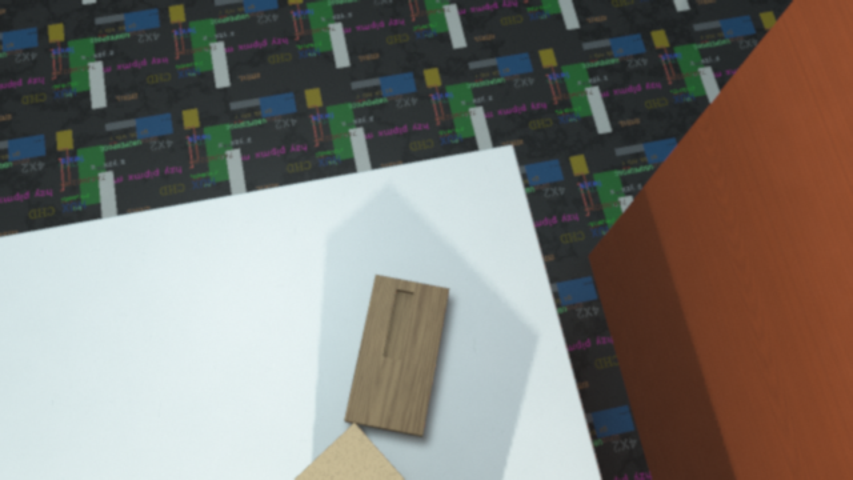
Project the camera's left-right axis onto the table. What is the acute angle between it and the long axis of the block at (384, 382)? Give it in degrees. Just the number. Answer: 79
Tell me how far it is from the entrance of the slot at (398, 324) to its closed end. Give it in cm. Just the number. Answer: 1.0
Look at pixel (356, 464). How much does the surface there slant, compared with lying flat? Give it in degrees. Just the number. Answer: 0
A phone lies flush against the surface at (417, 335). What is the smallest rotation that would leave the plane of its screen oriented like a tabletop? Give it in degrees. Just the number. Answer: 0
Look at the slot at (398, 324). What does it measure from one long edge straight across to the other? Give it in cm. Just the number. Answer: 2.2
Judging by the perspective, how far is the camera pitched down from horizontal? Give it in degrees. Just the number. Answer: 72
